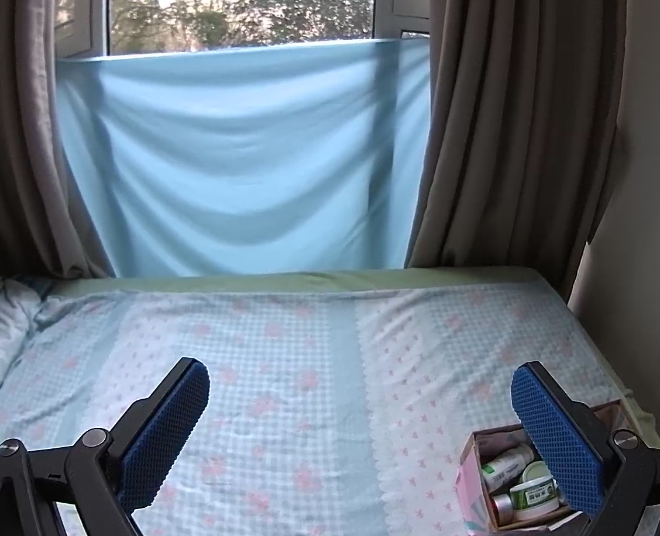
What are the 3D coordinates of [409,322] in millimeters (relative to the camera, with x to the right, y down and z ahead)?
(187, 130, 827)

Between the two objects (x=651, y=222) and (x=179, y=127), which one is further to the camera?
(x=179, y=127)

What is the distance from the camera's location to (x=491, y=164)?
2.797ft

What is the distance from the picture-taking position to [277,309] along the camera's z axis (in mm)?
875

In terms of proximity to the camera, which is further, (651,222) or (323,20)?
(323,20)

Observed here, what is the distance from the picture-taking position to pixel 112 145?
979mm

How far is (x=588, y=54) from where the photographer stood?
64.8 cm

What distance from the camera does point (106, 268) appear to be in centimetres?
117.0

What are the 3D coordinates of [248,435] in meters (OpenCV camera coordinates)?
(-0.154, 0.306, 0.597)

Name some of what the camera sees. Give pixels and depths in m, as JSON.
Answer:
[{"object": "blue cloth", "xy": [245, 166], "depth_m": 1.055}, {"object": "bed", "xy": [274, 400], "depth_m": 0.666}]

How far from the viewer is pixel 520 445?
50.3 centimetres

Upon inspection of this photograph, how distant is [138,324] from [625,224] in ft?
4.40

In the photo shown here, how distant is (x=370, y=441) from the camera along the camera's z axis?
0.59m

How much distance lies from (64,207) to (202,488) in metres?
0.87

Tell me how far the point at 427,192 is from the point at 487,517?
2.600 ft

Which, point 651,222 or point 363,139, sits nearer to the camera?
point 651,222

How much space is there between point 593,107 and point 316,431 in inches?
41.73

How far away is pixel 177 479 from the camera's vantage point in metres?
0.51
